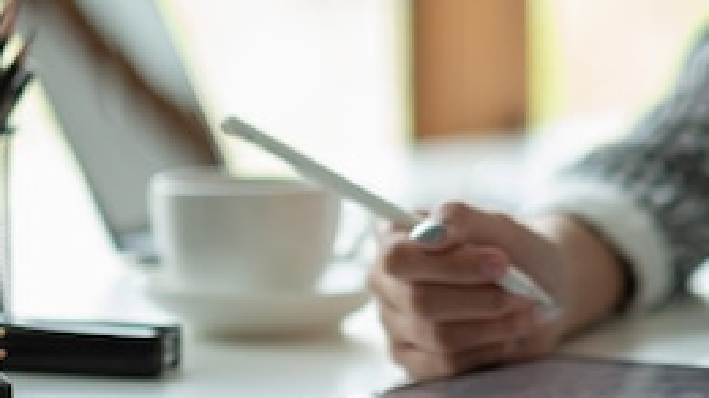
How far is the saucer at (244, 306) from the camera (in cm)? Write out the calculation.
Edges: (148, 296), (369, 291)
Actual size: about 10.2 cm
Apparent size = sqrt((369 - 148)^2 + (296 - 291)^2) = 221 px
Focal length: about 4030 px
Distance from the camera = focal length * actual size / apparent size = 4030 * 10.2 / 221 = 186.0 cm
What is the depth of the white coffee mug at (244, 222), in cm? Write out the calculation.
Edges: (149, 217), (335, 237)
Actual size: about 8.8 cm
Apparent size = sqrt((335 - 149)^2 + (237 - 217)^2) = 187 px
Distance from the camera = focal length * actual size / apparent size = 4030 * 8.8 / 187 = 189.6 cm
